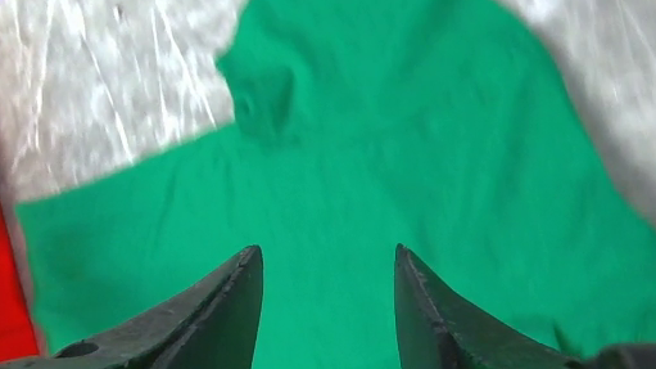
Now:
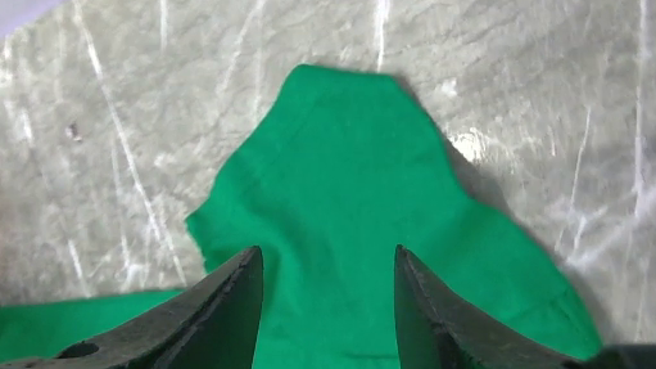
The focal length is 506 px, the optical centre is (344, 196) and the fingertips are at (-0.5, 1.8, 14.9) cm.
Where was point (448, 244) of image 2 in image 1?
[429, 23]
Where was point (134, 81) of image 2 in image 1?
out of view
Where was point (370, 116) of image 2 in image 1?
out of view
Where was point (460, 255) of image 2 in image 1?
[439, 30]
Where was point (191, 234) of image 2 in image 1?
[219, 74]
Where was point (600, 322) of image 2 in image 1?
[558, 60]
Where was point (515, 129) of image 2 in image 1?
out of view
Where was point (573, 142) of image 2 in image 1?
out of view
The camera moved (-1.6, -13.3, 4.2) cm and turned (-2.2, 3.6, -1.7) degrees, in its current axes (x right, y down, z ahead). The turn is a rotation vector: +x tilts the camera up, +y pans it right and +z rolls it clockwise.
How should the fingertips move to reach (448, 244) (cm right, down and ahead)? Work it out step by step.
In image 1: (429, 23)
Lens distortion: small
Without the rotation = (429, 23) rotated by (2.2, -3.6, 1.7) degrees = (403, 5)
Shift in y = 5 - 244 = -239 px
Pixels from centre = 5 - 196 = -191 px
Depth = (focal length * move down - pixels from centre * move ahead) / shift = (506 * (-13.3) - (-191) * 4.2) / (-239) = (-6729.8 - (-802.2)) / (-239) = -5927.6 / (-239) = 24.8 cm
Right of the camera = (x - centre x) * depth / focal length = (448 - 344) * 24.8 / 506 = 5.1 cm
Down from the camera = (y - centre y) * depth / focal length = (244 - 196) * 24.8 / 506 = 2.4 cm
Offset = (right, down, depth) - fingertips = (5.1, 2.4, 24.8) - (-0.5, 1.8, 14.9) = (5.6, 0.6, 9.9) cm
Between the fingers? no
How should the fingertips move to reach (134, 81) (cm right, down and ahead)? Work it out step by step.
In image 1: out of view, so can't triangulate
Depth: about 33.1 cm
Right of the camera: about -13.9 cm
Down from the camera: about -7.6 cm
Offset = (right, down, depth) - fingertips = (-13.9, -7.6, 33.1) - (-0.5, 1.8, 14.9) = (-13.4, -9.4, 18.2) cm
Between the fingers? no
